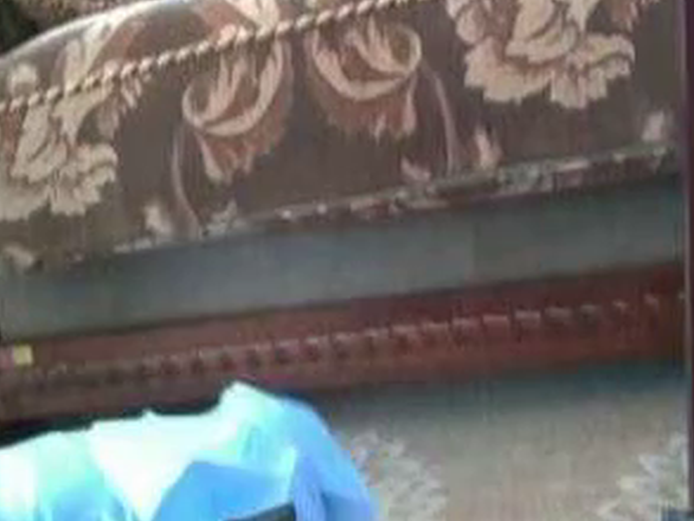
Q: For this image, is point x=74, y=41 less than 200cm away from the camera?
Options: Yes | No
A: Yes
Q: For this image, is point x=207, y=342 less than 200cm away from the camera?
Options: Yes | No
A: Yes
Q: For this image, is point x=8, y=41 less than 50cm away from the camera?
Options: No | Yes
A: No
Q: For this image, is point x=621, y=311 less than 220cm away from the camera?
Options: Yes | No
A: Yes
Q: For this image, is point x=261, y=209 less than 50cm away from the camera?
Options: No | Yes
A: No
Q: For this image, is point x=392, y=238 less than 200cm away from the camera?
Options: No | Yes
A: Yes
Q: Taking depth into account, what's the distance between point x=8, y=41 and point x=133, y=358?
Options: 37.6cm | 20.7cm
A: 37.6cm
